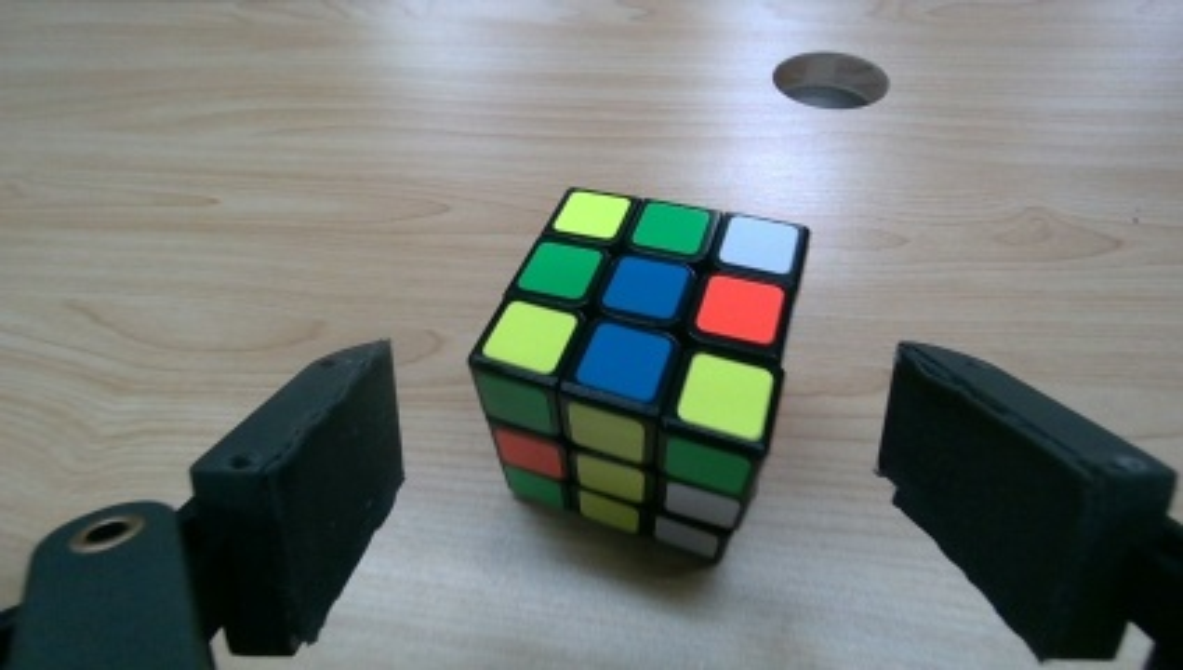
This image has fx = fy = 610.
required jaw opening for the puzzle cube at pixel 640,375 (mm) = 57
